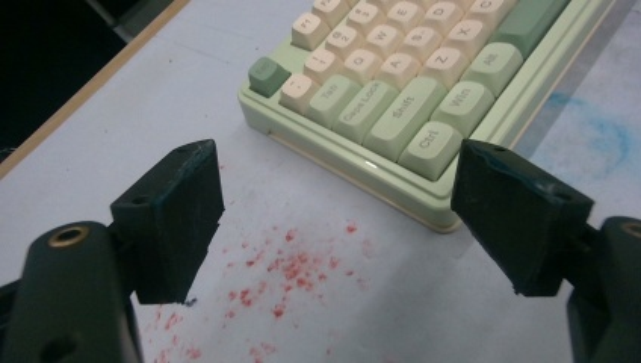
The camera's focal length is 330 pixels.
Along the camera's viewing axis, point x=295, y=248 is 161 millimetres out.
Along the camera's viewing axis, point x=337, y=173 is 170 millimetres out.
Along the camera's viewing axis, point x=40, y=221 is 257 millimetres out.
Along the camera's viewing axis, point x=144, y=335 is 167 millimetres out.
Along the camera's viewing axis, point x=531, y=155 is 140 millimetres out.
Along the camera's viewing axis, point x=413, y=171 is 133 millimetres out.
